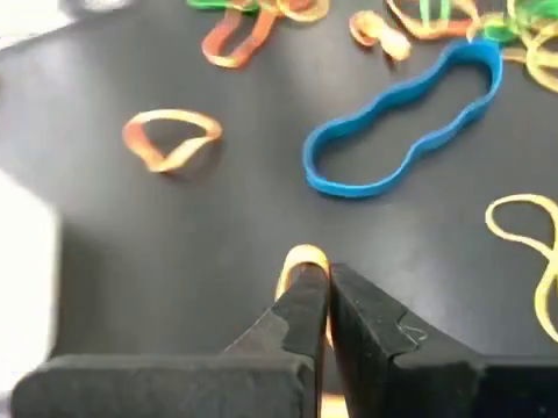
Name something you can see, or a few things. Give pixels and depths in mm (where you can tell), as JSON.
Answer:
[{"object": "black mat", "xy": [208, 256], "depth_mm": 242}, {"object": "orange rubber band", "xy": [303, 257]}, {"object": "blue band", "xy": [406, 137]}]

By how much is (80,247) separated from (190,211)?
8.1 centimetres

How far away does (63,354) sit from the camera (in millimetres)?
237

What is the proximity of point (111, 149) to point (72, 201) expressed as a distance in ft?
0.157

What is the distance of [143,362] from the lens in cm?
3.7

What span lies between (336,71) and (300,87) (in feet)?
0.096

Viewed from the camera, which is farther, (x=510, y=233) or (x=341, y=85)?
(x=341, y=85)

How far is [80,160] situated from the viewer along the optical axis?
29.4cm

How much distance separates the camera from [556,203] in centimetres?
21.0

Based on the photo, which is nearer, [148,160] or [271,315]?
[271,315]

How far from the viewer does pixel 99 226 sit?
268 mm

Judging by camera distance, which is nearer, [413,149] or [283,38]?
[413,149]

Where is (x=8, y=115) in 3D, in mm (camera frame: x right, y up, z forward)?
(-232, 80, 329)

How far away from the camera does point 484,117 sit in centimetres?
24.0

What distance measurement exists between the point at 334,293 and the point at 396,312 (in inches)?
0.76

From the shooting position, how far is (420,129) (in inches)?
9.69

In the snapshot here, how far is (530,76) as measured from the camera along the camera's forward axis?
9.63 inches

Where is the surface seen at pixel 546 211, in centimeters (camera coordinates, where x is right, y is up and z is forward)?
(15.5, -0.2, 21.0)
